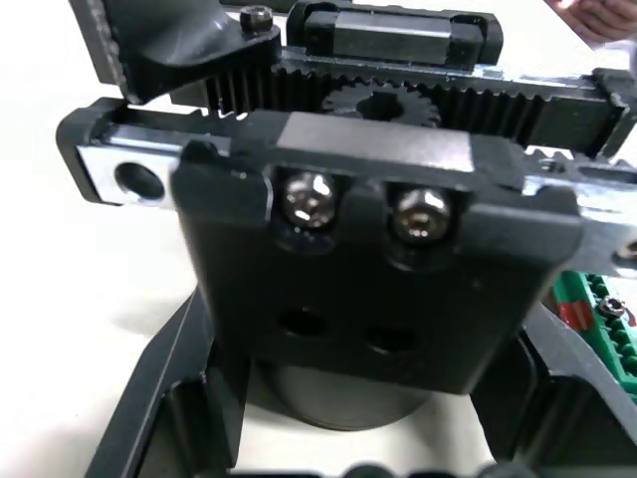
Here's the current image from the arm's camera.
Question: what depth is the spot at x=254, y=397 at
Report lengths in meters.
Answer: 0.085 meters.

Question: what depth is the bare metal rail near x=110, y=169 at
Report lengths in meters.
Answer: 0.058 meters.

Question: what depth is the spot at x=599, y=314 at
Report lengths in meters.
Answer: 0.093 meters.

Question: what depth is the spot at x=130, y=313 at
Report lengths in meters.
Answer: 0.096 meters.

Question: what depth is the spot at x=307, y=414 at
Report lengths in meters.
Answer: 0.079 meters.

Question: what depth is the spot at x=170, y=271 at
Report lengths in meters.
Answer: 0.106 meters.

